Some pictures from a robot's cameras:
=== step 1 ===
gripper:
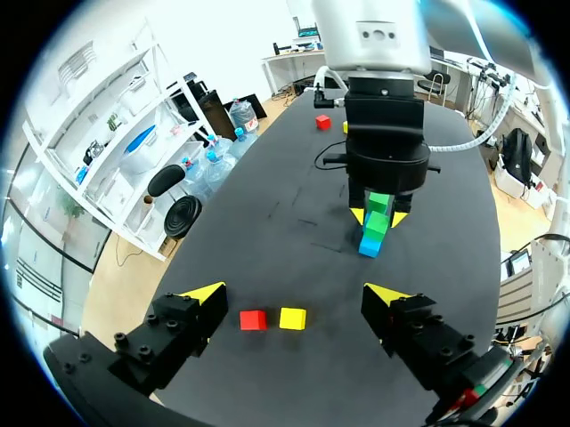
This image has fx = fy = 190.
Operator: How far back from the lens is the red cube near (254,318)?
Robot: 23.9 cm
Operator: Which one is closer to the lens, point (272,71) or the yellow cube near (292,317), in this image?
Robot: the yellow cube near (292,317)
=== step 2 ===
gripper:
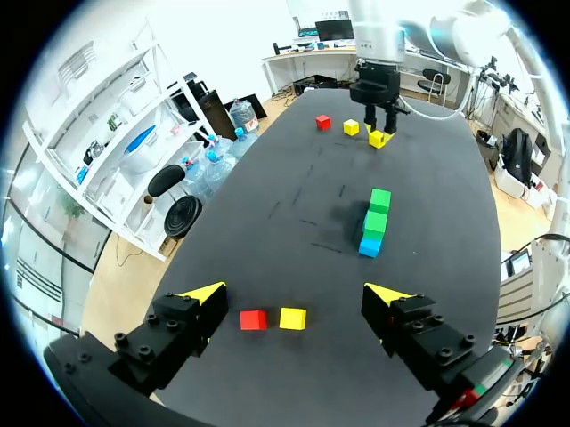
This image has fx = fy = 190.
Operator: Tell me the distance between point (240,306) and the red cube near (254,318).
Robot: 5.2 cm
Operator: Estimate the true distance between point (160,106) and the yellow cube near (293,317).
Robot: 201.7 cm
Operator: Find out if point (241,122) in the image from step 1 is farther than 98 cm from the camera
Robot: yes
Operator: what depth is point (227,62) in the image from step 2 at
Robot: 164.8 cm
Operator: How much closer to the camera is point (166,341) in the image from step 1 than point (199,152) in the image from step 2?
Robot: 134.3 cm
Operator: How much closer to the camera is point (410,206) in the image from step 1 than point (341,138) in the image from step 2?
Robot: 22.8 cm
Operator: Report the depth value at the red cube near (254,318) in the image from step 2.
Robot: 24.2 cm
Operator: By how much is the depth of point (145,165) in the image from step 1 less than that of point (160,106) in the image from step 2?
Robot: 20.1 cm
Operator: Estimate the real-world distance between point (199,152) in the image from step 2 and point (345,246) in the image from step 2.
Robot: 152.5 cm
